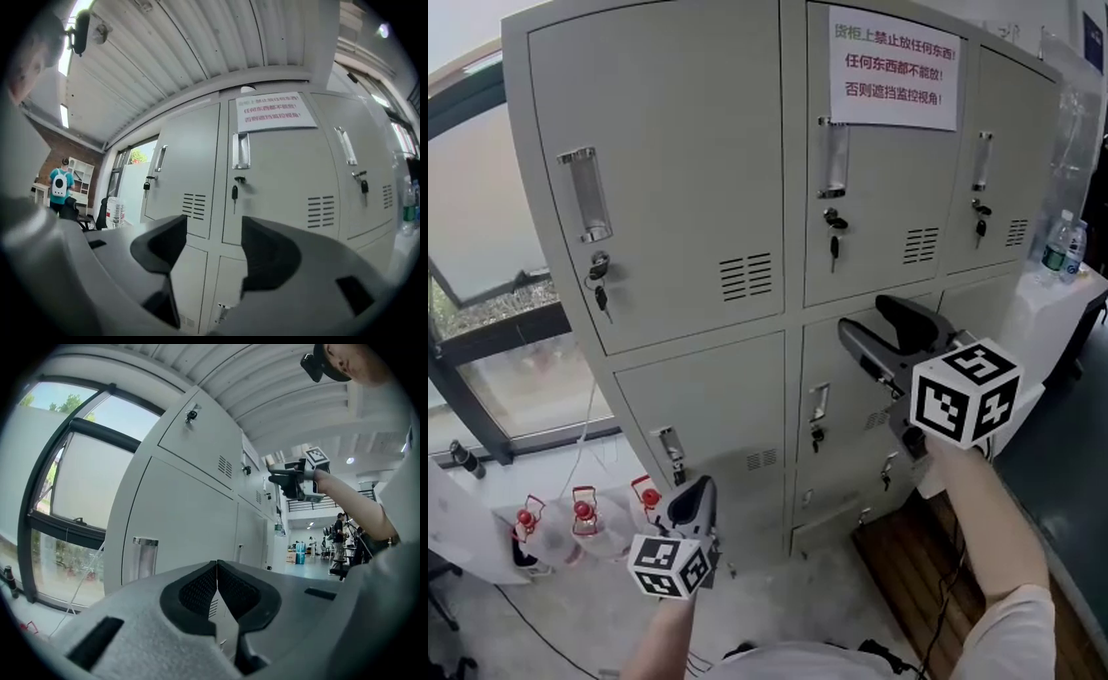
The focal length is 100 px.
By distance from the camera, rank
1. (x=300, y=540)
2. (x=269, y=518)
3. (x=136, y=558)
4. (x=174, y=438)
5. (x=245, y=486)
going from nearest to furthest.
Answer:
(x=136, y=558)
(x=174, y=438)
(x=245, y=486)
(x=269, y=518)
(x=300, y=540)

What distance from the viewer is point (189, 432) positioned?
0.726ft

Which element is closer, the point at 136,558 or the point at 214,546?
the point at 136,558

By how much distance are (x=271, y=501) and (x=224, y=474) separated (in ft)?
1.894

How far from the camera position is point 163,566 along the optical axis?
0.158m

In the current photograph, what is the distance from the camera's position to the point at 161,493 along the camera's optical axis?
6.72 inches

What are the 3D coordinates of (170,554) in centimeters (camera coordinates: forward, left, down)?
(17.1, 7.9, 7.9)

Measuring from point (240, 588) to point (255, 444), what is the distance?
6.515 ft

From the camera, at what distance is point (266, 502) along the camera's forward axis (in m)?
0.595

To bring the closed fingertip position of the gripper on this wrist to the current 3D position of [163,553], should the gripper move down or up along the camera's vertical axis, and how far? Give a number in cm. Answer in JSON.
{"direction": "down", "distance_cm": 2.2}

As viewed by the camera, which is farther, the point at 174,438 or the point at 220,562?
the point at 174,438

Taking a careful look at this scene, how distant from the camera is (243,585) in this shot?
0.214 ft

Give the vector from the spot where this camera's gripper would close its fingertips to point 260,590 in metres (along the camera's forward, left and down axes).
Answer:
(-0.057, -0.024, -0.001)

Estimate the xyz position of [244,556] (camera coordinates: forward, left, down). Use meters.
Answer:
(0.354, -0.124, 0.169)

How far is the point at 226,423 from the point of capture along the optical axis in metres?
0.361

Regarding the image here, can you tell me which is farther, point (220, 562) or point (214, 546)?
point (214, 546)

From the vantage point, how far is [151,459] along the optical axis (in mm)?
157

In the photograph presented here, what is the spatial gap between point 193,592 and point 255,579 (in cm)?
5.0

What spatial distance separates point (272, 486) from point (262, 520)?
493mm

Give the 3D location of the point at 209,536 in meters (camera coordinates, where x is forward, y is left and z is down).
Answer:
(0.242, 0.008, 0.060)

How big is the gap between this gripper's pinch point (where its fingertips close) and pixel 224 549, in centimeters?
18.0

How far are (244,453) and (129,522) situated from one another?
0.529 metres

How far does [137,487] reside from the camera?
14.2cm

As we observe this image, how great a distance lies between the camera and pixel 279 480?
0.300 meters

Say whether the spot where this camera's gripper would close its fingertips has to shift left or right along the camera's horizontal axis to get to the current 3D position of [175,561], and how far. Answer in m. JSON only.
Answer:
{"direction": "left", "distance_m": 0.080}

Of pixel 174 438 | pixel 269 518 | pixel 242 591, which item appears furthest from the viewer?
pixel 269 518

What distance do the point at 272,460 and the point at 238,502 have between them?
192.85 inches
